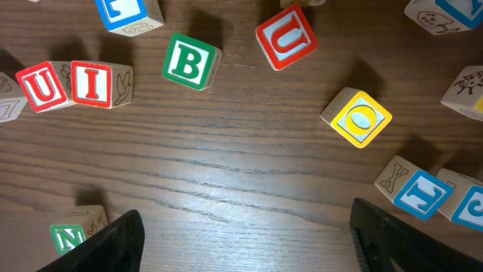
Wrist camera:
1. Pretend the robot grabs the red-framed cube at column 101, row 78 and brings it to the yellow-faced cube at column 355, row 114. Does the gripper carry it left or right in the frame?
Right
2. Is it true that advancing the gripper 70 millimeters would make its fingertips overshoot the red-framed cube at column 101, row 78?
No
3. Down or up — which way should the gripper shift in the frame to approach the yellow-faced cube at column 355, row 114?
Up
